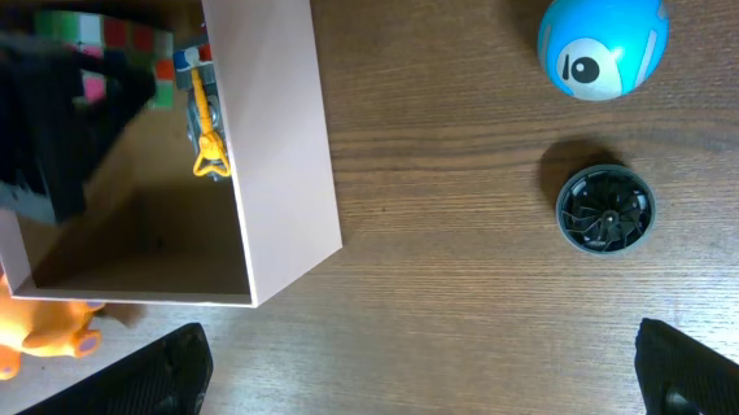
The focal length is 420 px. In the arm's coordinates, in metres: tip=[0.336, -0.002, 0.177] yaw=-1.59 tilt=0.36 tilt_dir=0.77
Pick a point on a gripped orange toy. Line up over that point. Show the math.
Gripped orange toy: at (44, 326)
Spot straight below the gripper: (487, 197)
Error right in the picture ~ -0.348 m
Error up in the picture ~ -0.117 m
Picture right, in the arm's axes = (cos(yaw), sin(yaw)) = (cos(-1.59), sin(-1.59)) = (-0.019, -1.000)
Picture up, in the arm's axes = (-sin(yaw), cos(yaw)) = (1.000, -0.019)
Move = error right * picture right + error up * picture up = -0.348 * (-0.019, -1.000) + (-0.117) * (1.000, -0.019) = (-0.110, 0.350) m
Goal = tip + move = (0.336, -0.002) + (-0.110, 0.350) = (0.226, 0.348) m
Length of the move = sqrt((-0.110)**2 + 0.350**2) = 0.367 m
Lined up before moving (within 0.02 m)? 0.367 >= 0.02, so no
